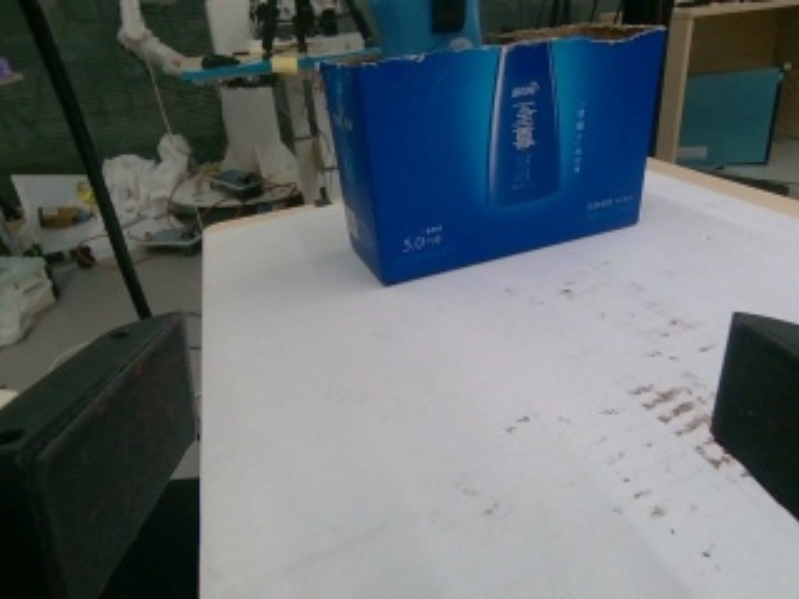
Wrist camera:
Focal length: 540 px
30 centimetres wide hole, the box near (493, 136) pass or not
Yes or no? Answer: yes
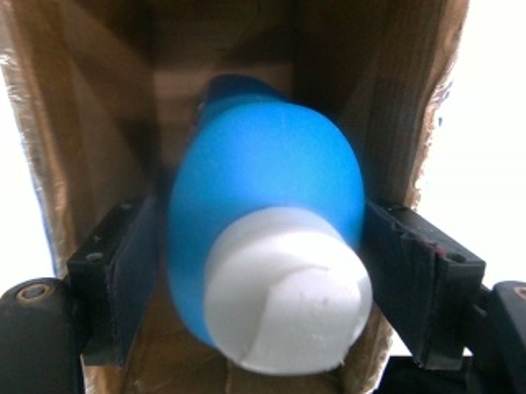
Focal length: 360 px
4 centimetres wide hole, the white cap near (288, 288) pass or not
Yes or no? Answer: yes
